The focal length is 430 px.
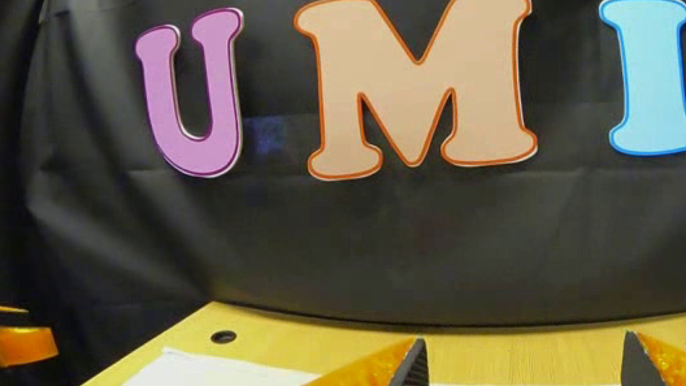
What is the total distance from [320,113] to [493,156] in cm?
26.5

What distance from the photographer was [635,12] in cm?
44.4

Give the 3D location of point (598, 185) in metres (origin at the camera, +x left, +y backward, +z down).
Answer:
(-0.362, -0.514, -0.009)

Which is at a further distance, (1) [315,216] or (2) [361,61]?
(1) [315,216]

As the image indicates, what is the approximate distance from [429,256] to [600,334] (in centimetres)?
32.0

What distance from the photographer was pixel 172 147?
2.301ft

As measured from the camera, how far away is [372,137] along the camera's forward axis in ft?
1.98

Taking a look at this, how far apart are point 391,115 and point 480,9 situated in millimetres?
213

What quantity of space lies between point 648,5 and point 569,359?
0.64 metres

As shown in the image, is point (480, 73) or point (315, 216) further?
point (315, 216)

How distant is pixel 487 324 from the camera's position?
2.125 ft

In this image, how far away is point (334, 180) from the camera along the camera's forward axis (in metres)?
0.64

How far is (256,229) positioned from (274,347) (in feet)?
0.76

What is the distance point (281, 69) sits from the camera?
0.62 meters

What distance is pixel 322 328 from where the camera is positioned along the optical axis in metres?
0.75

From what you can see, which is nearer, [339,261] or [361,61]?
[361,61]

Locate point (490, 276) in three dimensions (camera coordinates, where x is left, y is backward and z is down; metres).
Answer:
(-0.222, -0.609, 0.150)

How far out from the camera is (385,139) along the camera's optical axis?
1.966ft

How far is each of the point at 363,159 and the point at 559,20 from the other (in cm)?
37.0

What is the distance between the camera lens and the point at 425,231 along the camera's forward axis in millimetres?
624

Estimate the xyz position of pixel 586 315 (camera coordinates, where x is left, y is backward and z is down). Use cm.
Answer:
(-38.2, -57.7, 24.3)
